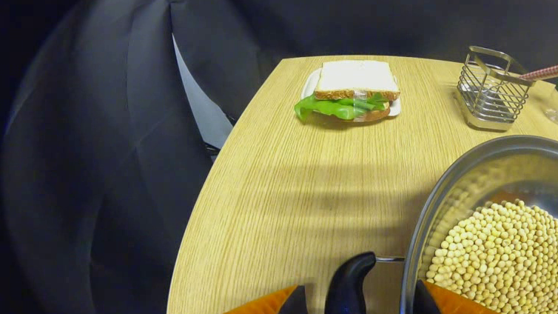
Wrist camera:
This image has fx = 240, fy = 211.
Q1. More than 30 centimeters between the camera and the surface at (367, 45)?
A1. yep

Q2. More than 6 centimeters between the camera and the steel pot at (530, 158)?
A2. yep

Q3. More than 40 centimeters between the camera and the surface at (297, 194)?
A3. nope

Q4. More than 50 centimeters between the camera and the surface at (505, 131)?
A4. nope

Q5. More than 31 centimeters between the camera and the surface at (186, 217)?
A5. yep

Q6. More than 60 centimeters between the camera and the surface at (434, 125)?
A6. nope

